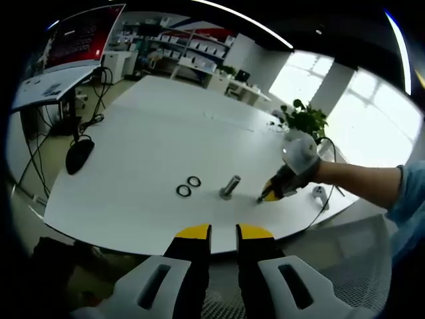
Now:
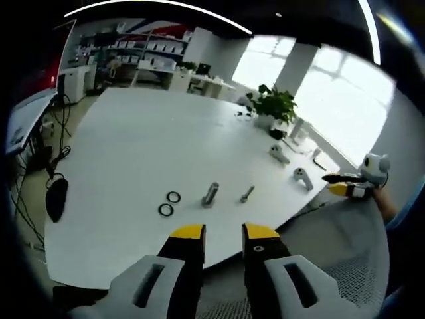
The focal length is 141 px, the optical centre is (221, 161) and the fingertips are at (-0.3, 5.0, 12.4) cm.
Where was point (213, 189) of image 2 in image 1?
[234, 181]
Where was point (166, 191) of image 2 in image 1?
[187, 175]
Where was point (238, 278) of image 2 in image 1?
[236, 274]
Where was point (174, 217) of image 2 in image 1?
[191, 199]
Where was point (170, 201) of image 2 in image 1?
[189, 184]
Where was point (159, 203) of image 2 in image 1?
[178, 184]
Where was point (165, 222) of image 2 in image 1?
[181, 202]
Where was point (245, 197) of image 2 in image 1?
[261, 199]
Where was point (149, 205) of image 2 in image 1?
[169, 183]
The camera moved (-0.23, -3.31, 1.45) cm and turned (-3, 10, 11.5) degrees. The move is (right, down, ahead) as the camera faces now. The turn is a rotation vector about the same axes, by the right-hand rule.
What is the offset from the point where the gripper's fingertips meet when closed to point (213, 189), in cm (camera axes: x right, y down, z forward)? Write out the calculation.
Match in image 1: (234, 181)
Lens distortion: small
Without the rotation = (234, 181) rotated by (3, -10, -11.5) degrees = (212, 173)
Shift in y = 173 - 189 = -16 px
Pixels from centre = 173 - 161 = 12 px
Depth = (focal length · move down - pixels from centre · move ahead) / shift = (141 · (-3.31) - 12 · 1.45) / (-16) = (-466.71 - 17.4) / (-16) = -484.11 / (-16) = 30.3 cm
Right of the camera = (x - centre x) · depth / focal length = (213 - 221) · 30.3 / 141 = -1.7 cm
Down from the camera = (y - centre y) · depth / focal length = (189 - 161) · 30.3 / 141 = 6.0 cm
Offset = (right, down, depth) - fingertips = (-1.7, 6.0, 30.3) - (-0.3, 5.0, 12.4) = (-1.4, 1.0, 17.9) cm
Between the fingers? no
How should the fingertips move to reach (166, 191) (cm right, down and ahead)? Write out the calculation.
Match in image 1: (187, 175)
Lens distortion: too large to triangulate
Depth by eye ≈ 31.8 cm
Right of the camera ≈ -13.4 cm
Down from the camera ≈ 7.2 cm
Offset = (right, down, depth) - fingertips = (-13.4, 7.2, 31.8) - (-0.3, 5.0, 12.4) = (-13.1, 2.2, 19.4) cm
Between the fingers? no
